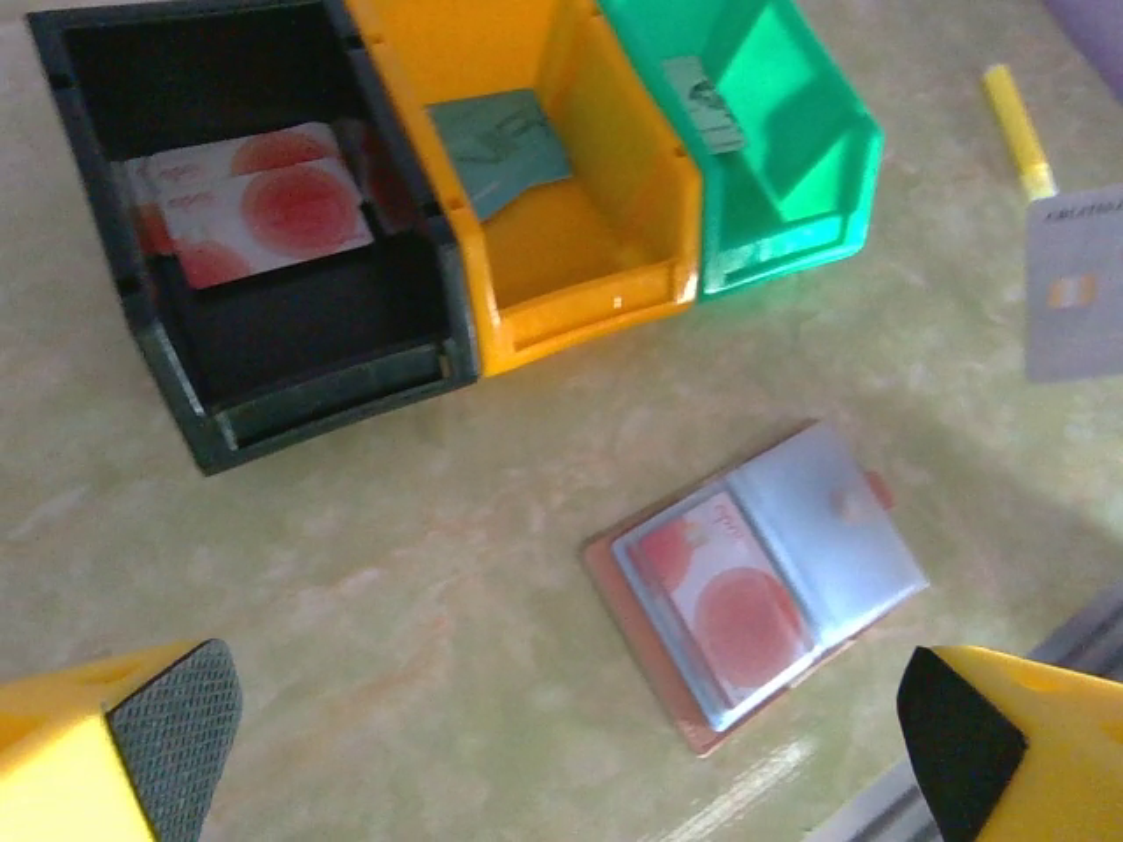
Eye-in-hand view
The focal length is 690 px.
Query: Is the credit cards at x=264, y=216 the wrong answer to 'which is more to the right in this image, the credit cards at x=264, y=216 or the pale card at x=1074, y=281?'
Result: yes
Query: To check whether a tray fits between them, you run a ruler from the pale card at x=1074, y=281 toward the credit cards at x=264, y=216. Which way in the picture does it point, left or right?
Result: left
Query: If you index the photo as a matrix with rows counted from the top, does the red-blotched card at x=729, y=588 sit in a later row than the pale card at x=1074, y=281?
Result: yes
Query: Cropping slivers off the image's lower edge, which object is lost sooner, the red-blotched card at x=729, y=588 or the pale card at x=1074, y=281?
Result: the red-blotched card
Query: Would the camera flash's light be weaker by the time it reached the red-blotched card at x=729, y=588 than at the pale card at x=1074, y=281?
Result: yes
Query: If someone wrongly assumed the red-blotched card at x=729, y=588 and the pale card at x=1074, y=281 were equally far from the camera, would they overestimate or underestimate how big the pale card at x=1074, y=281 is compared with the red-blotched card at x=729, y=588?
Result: overestimate
